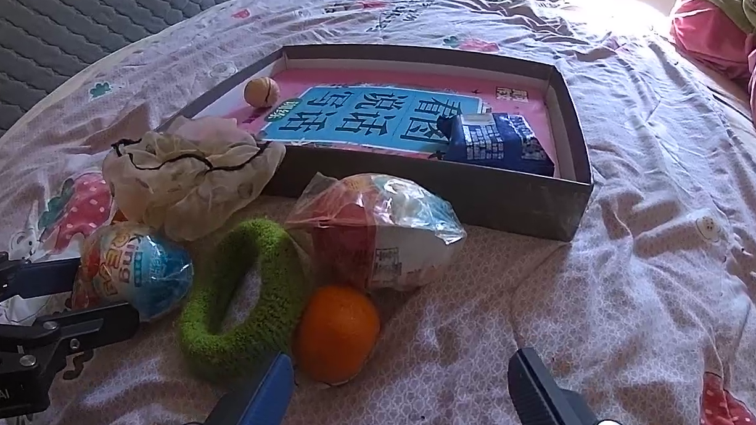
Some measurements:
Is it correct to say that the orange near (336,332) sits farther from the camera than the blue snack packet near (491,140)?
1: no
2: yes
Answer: 1: no
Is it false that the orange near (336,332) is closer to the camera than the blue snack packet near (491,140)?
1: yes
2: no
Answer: 2: no
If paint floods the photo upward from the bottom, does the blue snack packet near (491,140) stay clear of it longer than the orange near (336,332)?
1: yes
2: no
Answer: 1: yes
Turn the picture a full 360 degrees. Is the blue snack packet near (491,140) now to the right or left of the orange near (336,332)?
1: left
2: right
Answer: 2: right
